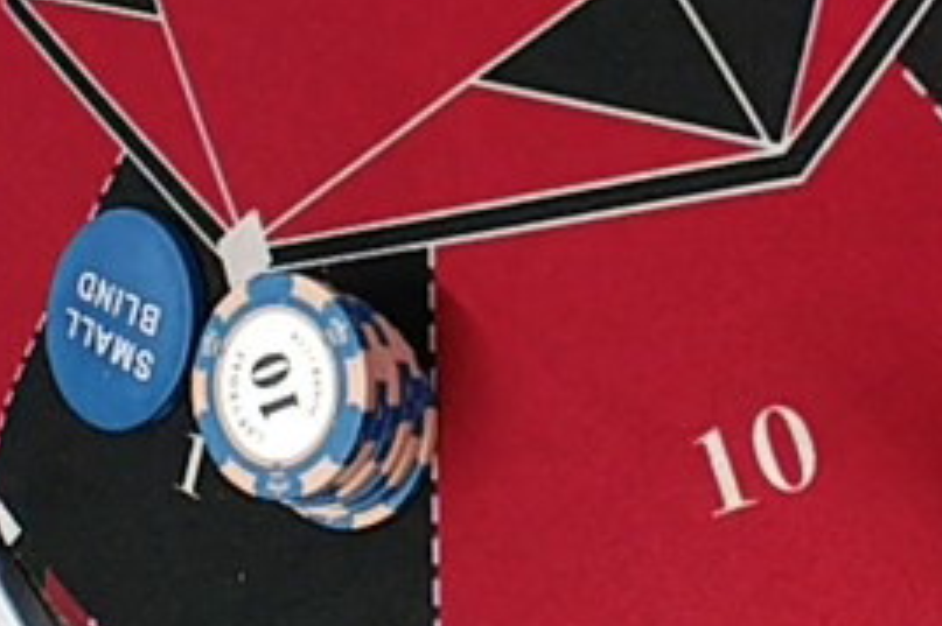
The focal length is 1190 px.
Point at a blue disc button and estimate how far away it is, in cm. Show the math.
Pixel: (127, 285)
Opposite edges: (107, 427), (137, 213)
Size in the image = √((137 − 107)² + (427 − 213)²) = 216 px
Actual size ≈ 4.7 cm
Depth = focal length × actual size ÷ size in the image = 1190 × 4.7 ÷ 216 = 25.9 cm
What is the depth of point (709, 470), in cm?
18.2
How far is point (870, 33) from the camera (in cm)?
17.9
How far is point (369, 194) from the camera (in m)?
0.222
